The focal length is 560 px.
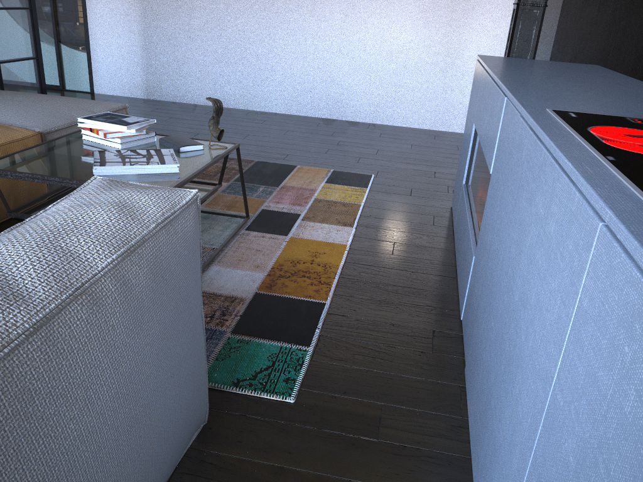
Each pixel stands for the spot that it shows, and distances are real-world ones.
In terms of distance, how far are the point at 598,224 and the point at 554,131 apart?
1.56ft

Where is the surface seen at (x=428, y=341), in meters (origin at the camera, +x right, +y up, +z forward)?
(0.37, -0.33, 1.93)

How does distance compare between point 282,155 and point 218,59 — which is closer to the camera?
point 282,155

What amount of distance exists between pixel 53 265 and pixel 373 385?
1072 mm

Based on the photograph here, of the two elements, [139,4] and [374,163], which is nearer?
[374,163]

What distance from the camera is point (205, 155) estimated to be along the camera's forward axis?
7.78 ft

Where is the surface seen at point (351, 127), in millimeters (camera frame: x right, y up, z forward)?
(272, 1070, 5069)

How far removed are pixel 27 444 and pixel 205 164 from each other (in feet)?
5.41

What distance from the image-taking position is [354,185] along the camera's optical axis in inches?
136

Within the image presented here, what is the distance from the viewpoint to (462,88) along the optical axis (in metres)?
5.02

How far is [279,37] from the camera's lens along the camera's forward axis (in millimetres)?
5149

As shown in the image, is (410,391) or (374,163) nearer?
(410,391)

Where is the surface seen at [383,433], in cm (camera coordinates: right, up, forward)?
(17, -51, 150)

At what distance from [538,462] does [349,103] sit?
15.5ft

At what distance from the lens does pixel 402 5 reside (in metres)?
4.85

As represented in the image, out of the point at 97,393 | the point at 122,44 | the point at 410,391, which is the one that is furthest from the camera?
the point at 122,44

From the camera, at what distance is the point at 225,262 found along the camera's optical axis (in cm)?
235

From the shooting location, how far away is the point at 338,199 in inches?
126

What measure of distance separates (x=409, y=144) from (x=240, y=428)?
354 cm

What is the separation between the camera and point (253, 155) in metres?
3.96

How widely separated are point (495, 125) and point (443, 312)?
72 centimetres

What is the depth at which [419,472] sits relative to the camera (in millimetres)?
1381

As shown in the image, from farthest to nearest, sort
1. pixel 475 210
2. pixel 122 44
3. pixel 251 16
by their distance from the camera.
pixel 122 44, pixel 251 16, pixel 475 210
